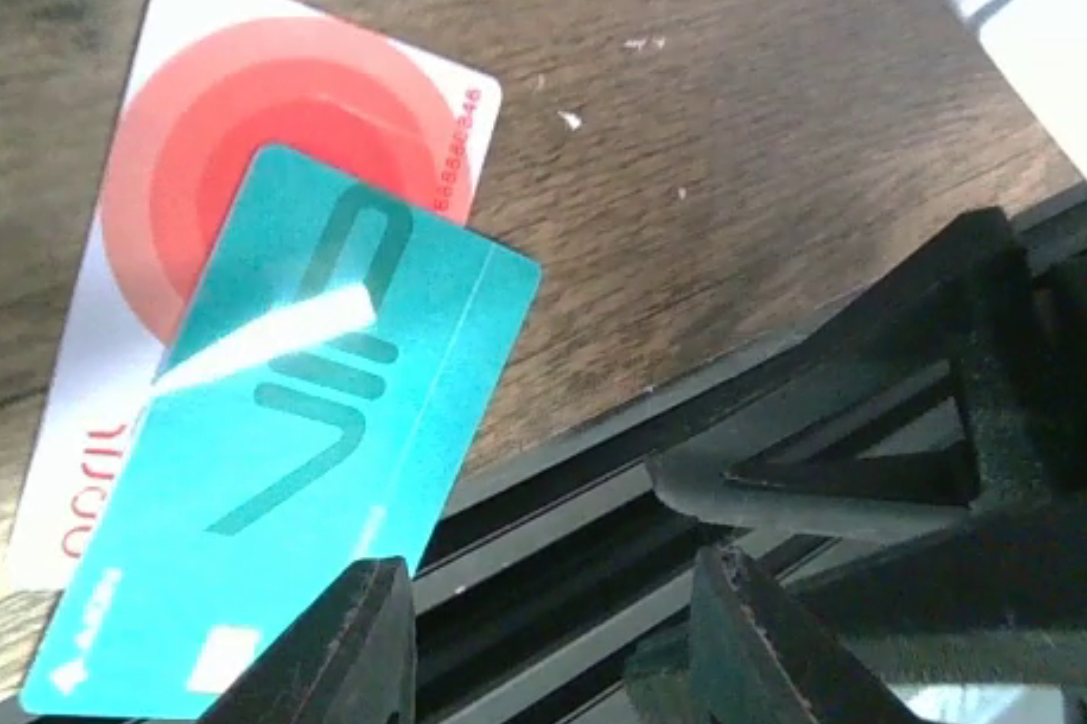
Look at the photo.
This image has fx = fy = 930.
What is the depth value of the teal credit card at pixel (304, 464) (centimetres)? About 14.3 cm
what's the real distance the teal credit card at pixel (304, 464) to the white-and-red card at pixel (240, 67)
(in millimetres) About 60 mm
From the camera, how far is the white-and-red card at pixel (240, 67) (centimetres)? About 12.5 cm
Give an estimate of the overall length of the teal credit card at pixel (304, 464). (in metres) About 0.085 m
